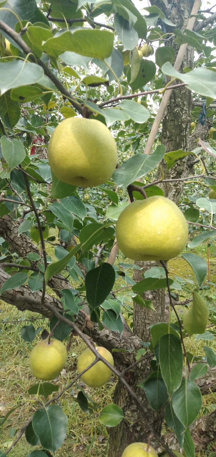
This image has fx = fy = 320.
depth of pixel (123, 233) = 0.401 meters
the dark green leaf at (171, 361) z distance from camera = 0.483 meters
the yellow-green pear at (152, 230)/pixel (146, 75) farther from lens = pixel (146, 75)
nearest pick (pixel (164, 56), pixel (170, 242)) = pixel (170, 242)
est. distance the dark green leaf at (171, 361) to the yellow-green pear at (152, 230) = 0.228 meters
